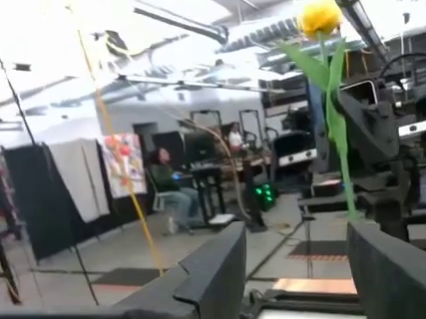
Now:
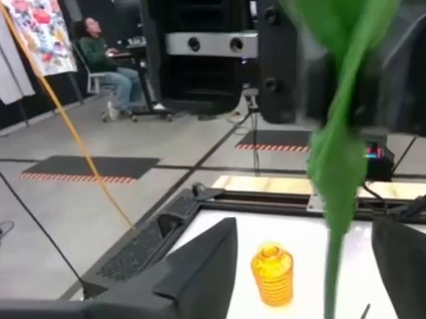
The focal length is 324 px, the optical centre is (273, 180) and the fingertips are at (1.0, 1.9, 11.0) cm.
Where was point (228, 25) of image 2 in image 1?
[306, 147]
